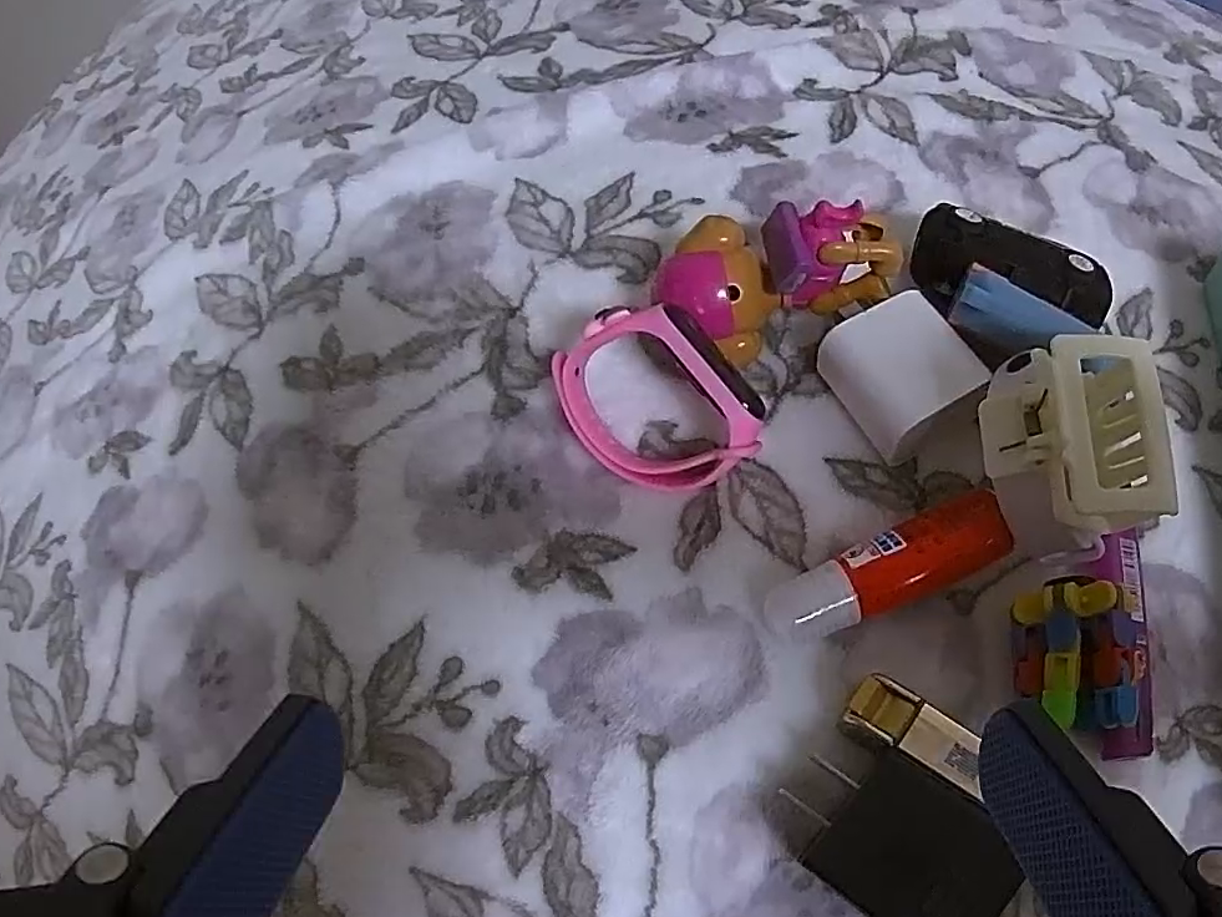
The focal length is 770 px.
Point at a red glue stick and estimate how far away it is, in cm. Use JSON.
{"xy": [904, 565], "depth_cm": 20.3}
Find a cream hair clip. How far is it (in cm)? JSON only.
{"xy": [1090, 426], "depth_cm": 18.1}
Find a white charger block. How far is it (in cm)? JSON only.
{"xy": [897, 373], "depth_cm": 22.4}
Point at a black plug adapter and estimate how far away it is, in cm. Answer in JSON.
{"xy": [904, 869], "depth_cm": 16.4}
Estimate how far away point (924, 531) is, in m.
0.208
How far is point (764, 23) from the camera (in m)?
0.348
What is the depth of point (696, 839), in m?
0.196
